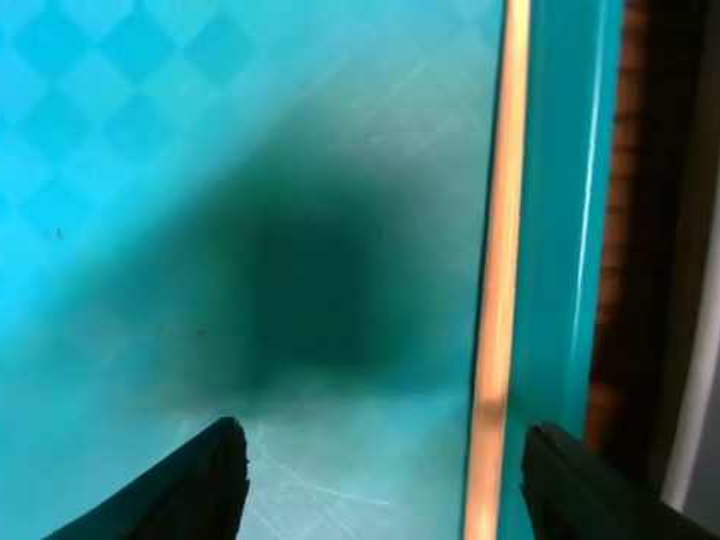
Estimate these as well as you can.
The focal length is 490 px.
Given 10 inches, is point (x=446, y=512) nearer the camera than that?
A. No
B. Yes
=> B
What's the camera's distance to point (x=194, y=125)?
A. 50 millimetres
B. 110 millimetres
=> B
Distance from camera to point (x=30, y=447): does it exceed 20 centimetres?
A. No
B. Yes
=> A
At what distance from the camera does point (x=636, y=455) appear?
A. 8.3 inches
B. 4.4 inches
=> B
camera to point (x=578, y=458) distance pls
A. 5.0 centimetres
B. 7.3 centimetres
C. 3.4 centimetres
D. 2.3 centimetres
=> B
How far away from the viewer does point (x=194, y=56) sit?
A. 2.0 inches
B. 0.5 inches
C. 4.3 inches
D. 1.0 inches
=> C
